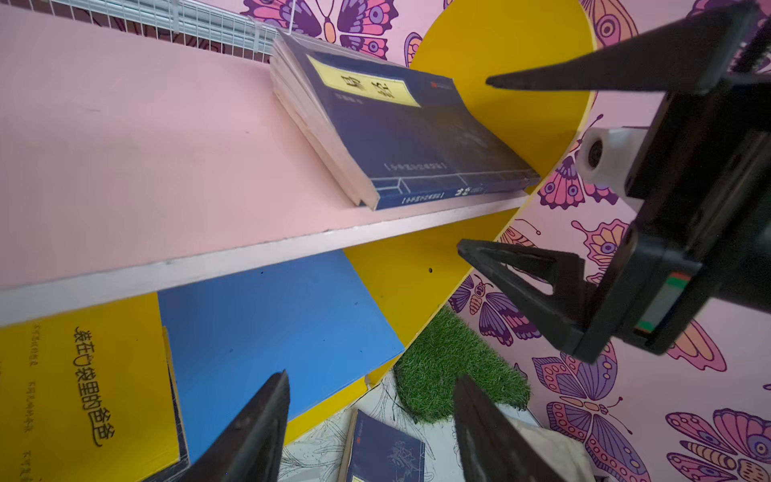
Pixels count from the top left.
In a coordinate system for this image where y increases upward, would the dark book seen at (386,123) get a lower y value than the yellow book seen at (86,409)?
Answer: No
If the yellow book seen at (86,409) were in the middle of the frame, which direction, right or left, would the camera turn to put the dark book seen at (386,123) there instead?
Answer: Right
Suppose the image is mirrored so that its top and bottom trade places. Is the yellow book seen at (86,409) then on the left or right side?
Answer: Left
